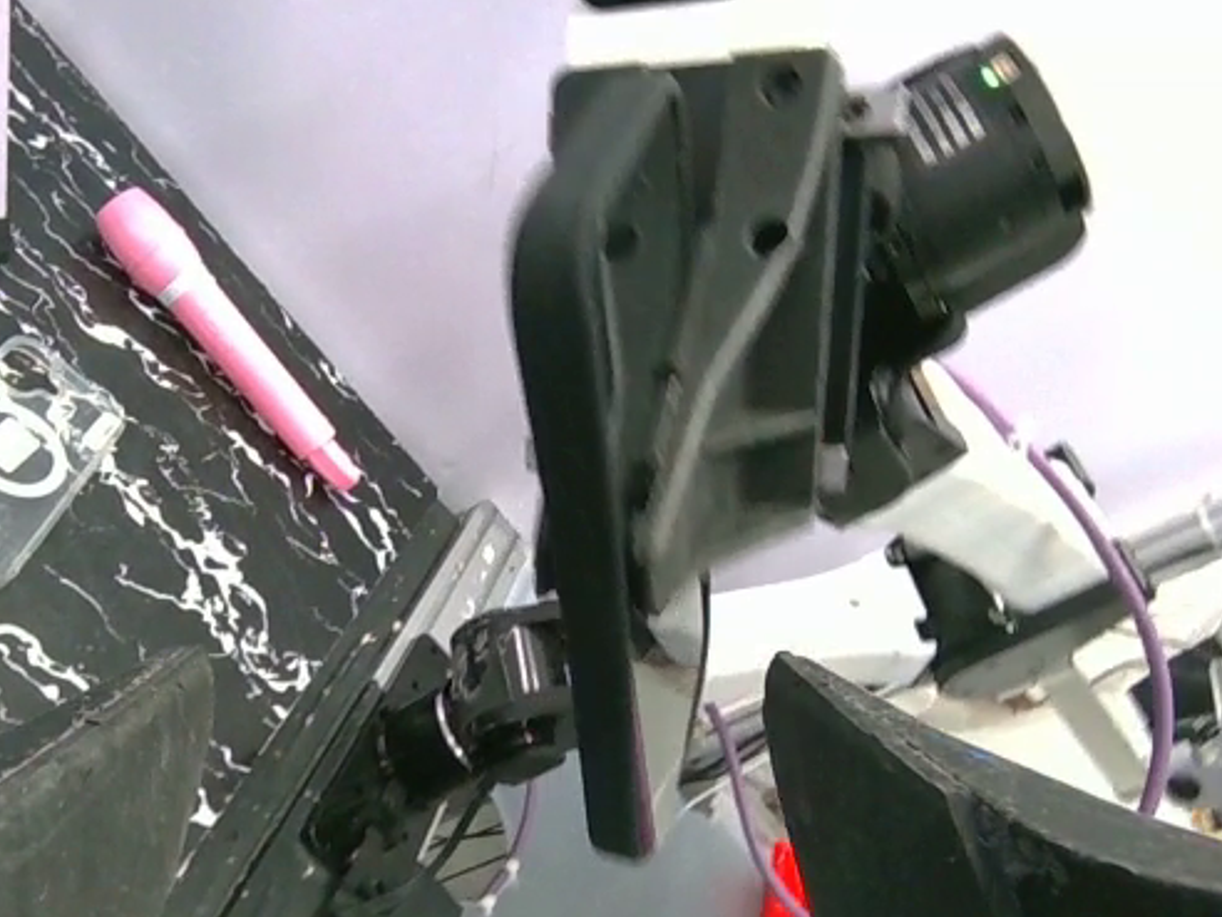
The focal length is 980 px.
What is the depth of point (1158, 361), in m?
0.646
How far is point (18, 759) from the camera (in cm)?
9.6
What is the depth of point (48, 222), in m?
0.598
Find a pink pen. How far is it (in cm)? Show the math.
Position in the image: (150, 244)
Endpoints: (108, 201), (358, 471)
Apparent size = sqrt((358 - 108)**2 + (471 - 201)**2) = 368 px
Physical size ~ 23.1 cm
Distance = focal length * physical size / apparent size = 980 * 23.1 / 368 = 61.5 cm
